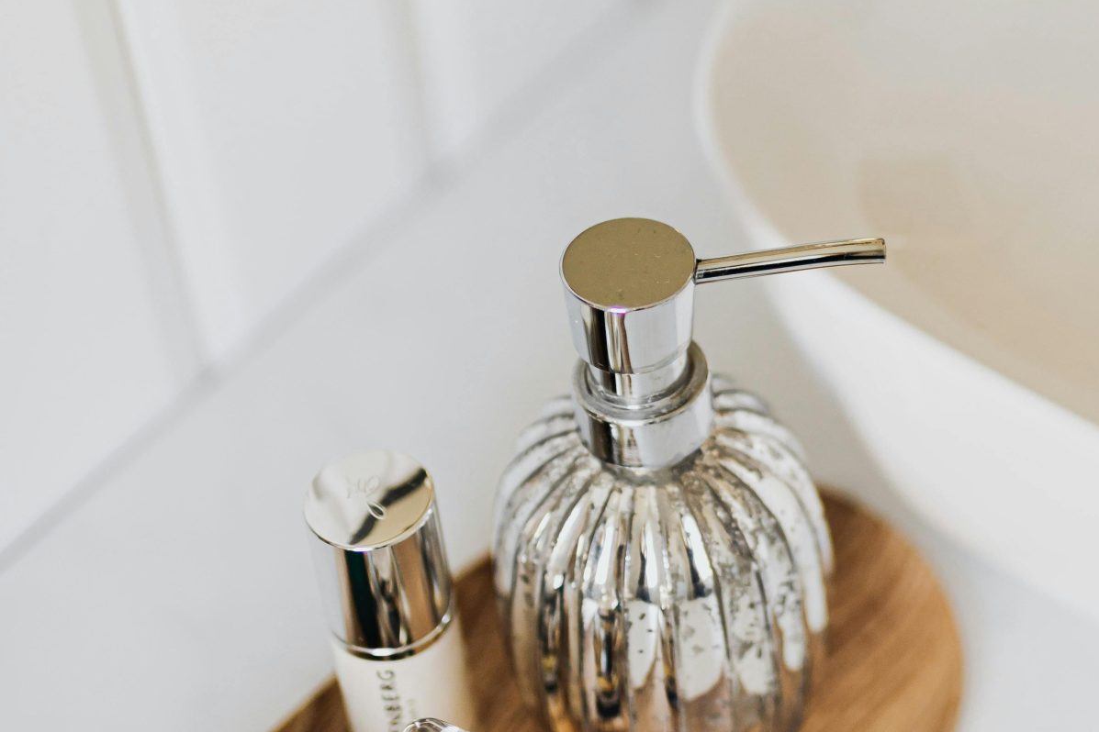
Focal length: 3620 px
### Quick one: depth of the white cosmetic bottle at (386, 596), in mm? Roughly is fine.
930 mm

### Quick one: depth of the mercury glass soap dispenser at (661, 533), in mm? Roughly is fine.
955 mm

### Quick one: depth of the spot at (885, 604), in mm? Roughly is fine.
1053 mm

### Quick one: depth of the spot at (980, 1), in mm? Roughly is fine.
1112 mm

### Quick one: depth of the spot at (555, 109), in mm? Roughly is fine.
1209 mm

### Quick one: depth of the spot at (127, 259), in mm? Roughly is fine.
1069 mm

